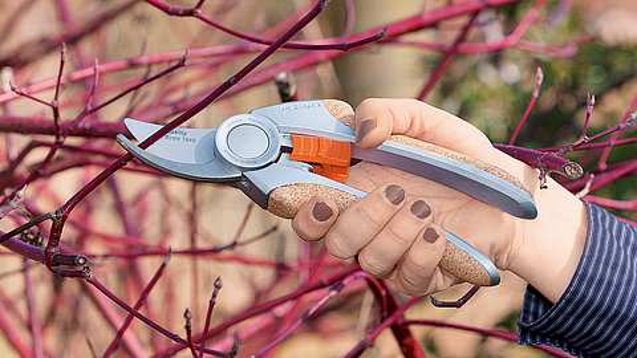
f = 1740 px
Prompt: Tell me the width of the pruning shears in the real world. I need it in inches. Return JSON.
Response: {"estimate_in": 2.4}

Prompt: What would you say the width of the orange safety latch is, in inches? Return JSON.
Response: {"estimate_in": 0.7}

Prompt: What would a ruler say the pruning shears is, lengthwise, in inches? Return JSON.
Response: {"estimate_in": 8.3}

Prompt: Along the viewing direction, how far away is the pruning shears, in inches? Return JSON.
Response: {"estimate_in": 35.0}

Prompt: wondering how long the lower handle is
I need it in inches. Return JSON.
Response: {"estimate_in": 4.7}

